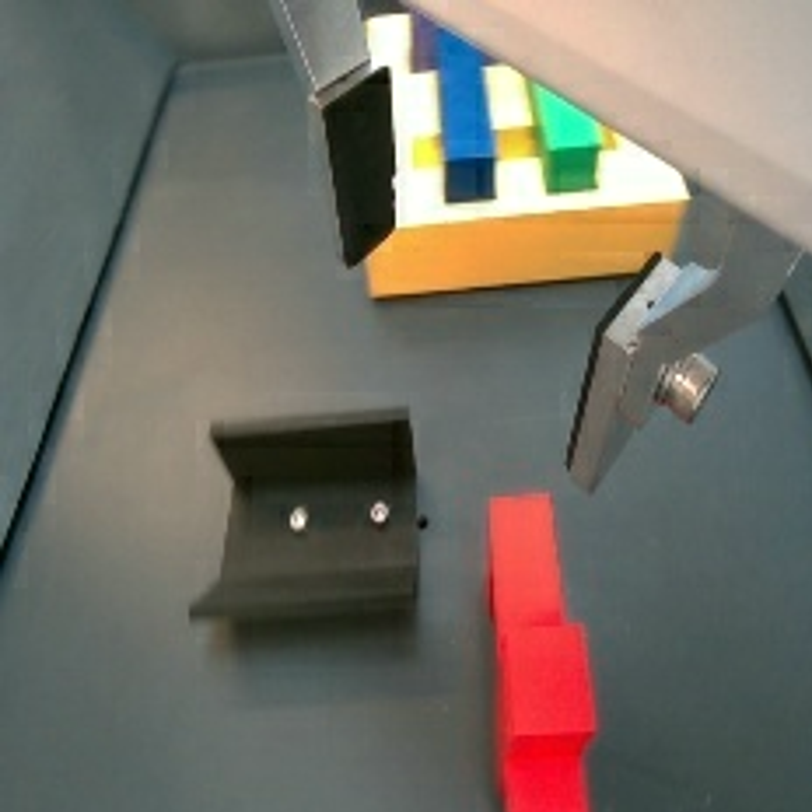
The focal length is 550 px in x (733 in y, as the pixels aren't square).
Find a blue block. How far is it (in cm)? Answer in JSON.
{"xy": [467, 141], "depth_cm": 37.6}
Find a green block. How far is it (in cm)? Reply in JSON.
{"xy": [572, 141], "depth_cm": 37.1}
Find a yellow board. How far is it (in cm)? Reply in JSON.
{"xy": [526, 236], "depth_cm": 39.7}
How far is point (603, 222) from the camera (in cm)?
39.1
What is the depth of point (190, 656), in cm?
31.5
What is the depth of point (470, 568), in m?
0.33
